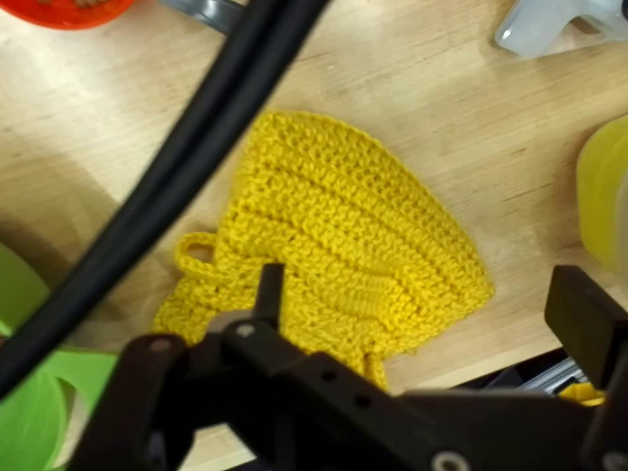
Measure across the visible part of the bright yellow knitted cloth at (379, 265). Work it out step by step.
Real size ≈ 16.6 cm
Edges: (222, 218), (487, 298)
Size in pixels = √((487 - 222)² + (298 - 218)²) = 277 px
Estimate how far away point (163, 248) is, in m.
0.29
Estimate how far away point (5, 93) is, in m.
0.24
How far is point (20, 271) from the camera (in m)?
0.25
